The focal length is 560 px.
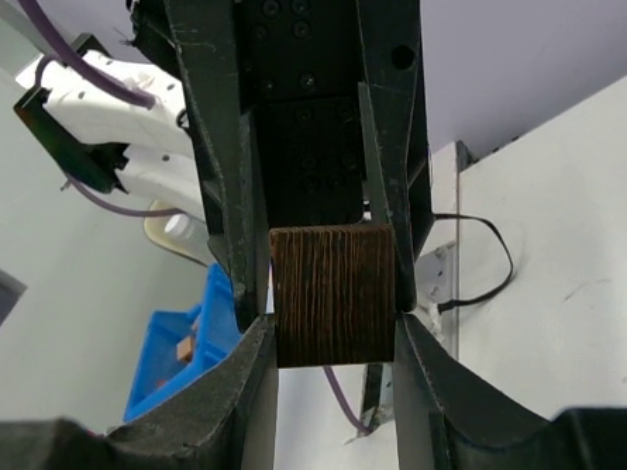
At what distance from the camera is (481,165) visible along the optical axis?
0.661 metres

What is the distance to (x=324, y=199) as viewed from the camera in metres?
0.206

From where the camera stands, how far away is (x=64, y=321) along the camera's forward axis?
73.46 inches

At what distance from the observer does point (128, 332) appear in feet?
6.501

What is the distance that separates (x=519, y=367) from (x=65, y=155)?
439mm

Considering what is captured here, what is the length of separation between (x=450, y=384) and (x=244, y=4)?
0.142m

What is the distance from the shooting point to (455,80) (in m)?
0.661

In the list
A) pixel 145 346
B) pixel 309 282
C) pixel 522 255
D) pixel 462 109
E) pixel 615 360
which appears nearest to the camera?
pixel 309 282

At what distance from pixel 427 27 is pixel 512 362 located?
0.387 m

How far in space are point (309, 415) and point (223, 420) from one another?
54.9 cm

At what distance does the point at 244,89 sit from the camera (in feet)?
0.593

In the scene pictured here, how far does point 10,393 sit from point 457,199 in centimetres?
161.7

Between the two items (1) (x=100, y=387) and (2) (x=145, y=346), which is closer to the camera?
(2) (x=145, y=346)

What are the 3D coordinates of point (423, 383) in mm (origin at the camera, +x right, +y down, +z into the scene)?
(18, 25, 92)

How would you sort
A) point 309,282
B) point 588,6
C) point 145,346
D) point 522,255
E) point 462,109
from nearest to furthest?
point 309,282
point 522,255
point 588,6
point 462,109
point 145,346

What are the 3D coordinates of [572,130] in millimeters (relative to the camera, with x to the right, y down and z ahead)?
(277, -112, 575)

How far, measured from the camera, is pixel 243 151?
0.563 feet

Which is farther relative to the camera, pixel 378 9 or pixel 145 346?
pixel 145 346

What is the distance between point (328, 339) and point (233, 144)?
0.073 metres

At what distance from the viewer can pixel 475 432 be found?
0.065 m

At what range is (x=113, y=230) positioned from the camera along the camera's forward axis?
2.041 m

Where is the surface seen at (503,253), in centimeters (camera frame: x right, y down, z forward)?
(18.8, 1.9, 53.8)
